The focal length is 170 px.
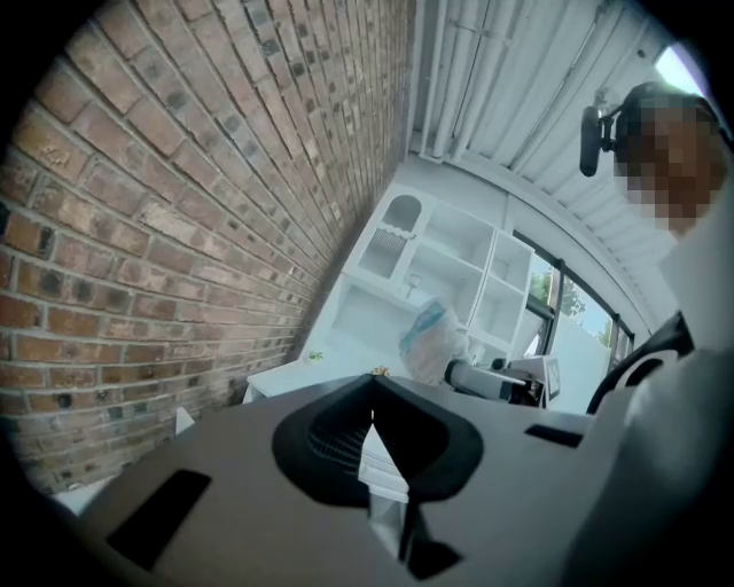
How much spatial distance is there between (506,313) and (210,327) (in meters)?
1.398

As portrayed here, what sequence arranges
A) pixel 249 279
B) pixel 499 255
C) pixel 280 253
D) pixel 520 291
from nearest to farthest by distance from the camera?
pixel 249 279
pixel 280 253
pixel 520 291
pixel 499 255

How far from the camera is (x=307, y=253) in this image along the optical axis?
2.476ft

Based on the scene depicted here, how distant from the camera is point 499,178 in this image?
123.1 cm

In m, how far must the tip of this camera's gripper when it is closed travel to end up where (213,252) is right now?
0.475

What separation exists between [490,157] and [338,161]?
5.468ft

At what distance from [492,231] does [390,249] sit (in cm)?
64.3

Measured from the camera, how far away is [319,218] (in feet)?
2.324

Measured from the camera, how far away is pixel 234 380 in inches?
22.29

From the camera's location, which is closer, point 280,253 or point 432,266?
point 280,253

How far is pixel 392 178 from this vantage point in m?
1.371

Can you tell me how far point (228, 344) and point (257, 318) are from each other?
0.146 metres

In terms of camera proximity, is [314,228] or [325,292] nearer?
[314,228]

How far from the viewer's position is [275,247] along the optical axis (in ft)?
1.781

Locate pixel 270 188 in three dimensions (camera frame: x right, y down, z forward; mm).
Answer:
(-278, -294, 406)

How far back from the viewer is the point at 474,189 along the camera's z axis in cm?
133.8

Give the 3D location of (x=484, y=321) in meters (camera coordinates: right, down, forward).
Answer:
(0.765, 0.191, 1.021)

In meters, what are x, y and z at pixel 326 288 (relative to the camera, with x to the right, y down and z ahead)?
(-0.285, -0.031, 1.134)

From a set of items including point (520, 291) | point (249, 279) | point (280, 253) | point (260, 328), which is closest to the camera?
point (249, 279)

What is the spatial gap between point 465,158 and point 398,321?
5.372 ft

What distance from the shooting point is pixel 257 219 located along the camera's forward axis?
420 mm

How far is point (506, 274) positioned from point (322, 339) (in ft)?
4.404

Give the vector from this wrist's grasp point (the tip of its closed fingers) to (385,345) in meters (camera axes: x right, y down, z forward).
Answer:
(0.099, 0.284, 0.969)

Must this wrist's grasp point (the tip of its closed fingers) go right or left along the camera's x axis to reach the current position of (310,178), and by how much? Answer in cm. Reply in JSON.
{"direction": "left", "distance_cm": 21.5}

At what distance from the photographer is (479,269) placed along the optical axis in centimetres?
83.4

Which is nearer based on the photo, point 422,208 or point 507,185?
point 422,208

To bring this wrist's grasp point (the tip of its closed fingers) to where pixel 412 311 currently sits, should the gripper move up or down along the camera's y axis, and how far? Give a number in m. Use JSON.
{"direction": "down", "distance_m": 0.059}
